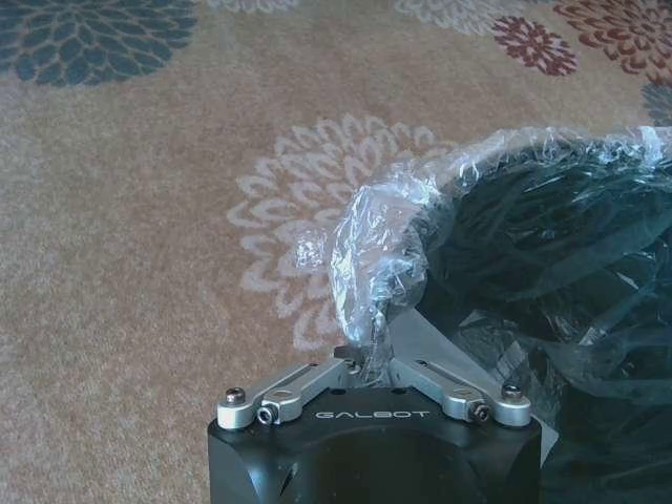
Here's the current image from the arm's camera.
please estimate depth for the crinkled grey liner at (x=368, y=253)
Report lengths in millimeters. Approximately 172 millimeters.
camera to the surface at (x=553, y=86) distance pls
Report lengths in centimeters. Approximately 88.2 centimeters.
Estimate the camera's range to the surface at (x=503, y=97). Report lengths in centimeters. Approximately 82.1 centimeters.
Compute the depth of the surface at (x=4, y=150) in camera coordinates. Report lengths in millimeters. Approximately 522 millimeters.
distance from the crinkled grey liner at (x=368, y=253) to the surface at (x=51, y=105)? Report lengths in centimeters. Approximately 61.2 centimeters.
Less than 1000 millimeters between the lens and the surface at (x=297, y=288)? Yes.
